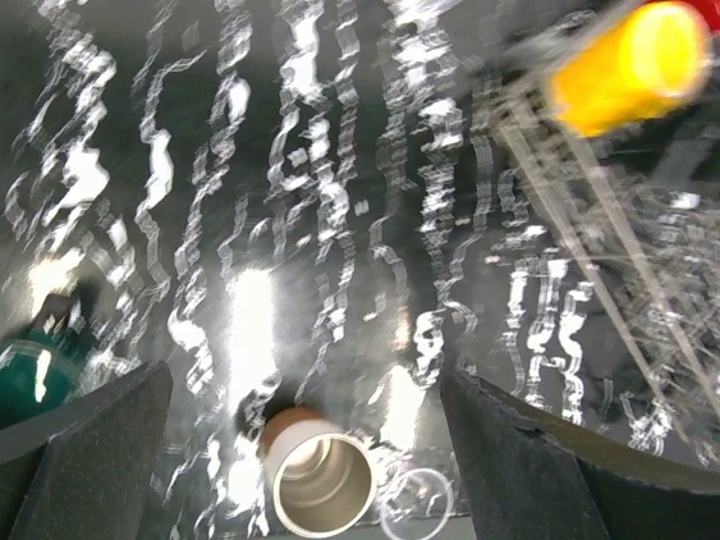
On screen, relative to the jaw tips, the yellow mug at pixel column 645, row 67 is higher.
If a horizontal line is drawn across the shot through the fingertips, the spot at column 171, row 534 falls below it.
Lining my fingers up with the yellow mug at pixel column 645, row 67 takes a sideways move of 261mm right.
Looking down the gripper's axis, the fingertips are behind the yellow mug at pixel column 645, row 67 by 316mm.
